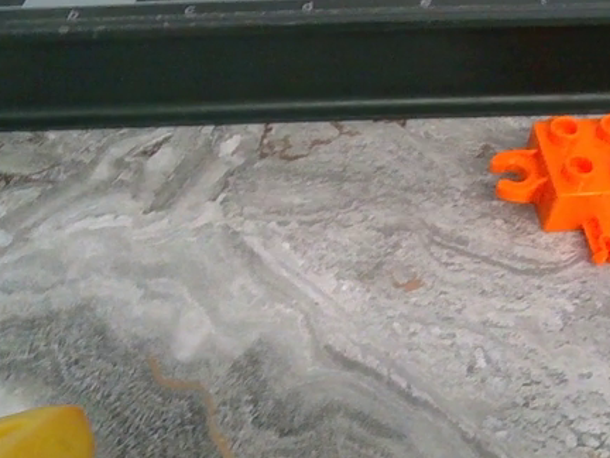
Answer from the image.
the point at (551, 41) camera range (m): 0.181
estimated 3D distance, the point at (518, 406) to the point at (540, 290) (m): 0.037
nearer of the point at (579, 51) and the point at (518, 406): point at (518, 406)
measured depth of the point at (513, 331) (m): 0.155
the point at (540, 290) depth value (m): 0.162
d(the point at (521, 154), the point at (513, 331)) (m): 0.059
Distance (the point at (551, 41), the point at (124, 355)) (m): 0.169
